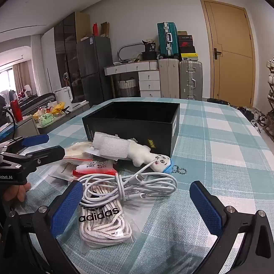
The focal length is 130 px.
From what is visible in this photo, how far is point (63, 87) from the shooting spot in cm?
264.1

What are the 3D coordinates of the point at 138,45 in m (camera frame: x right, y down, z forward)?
(0.033, -1.685, 1.932)

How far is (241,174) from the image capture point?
162 millimetres

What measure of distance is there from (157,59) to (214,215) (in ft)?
6.965

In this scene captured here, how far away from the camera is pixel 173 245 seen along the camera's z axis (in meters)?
0.095

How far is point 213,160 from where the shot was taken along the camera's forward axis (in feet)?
0.672

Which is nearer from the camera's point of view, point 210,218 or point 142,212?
point 210,218

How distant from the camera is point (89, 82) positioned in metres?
2.281

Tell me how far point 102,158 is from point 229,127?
348 millimetres

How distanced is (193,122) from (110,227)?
0.337m

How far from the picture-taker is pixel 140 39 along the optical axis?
190.5 centimetres

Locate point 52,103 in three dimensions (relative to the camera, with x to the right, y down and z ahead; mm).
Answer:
(-800, -337, 1014)

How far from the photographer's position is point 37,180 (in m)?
0.191

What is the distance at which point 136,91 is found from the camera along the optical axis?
2.165 meters

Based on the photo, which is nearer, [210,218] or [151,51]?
[210,218]

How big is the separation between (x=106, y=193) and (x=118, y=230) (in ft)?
0.156

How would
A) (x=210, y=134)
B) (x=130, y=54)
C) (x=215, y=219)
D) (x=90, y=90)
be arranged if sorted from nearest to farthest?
(x=215, y=219)
(x=210, y=134)
(x=130, y=54)
(x=90, y=90)
